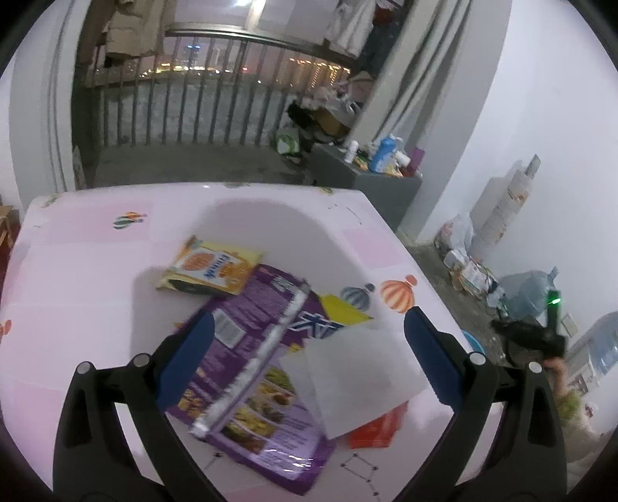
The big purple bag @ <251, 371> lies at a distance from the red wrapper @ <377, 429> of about 12.1 centimetres.
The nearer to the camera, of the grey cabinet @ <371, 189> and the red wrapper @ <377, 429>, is the red wrapper.
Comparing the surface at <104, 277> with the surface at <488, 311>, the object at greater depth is the surface at <488, 311>.
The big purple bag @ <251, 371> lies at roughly 18.1 centimetres from the camera.
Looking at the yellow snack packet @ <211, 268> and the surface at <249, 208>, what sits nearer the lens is the yellow snack packet @ <211, 268>.
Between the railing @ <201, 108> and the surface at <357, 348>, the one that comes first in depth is the surface at <357, 348>.
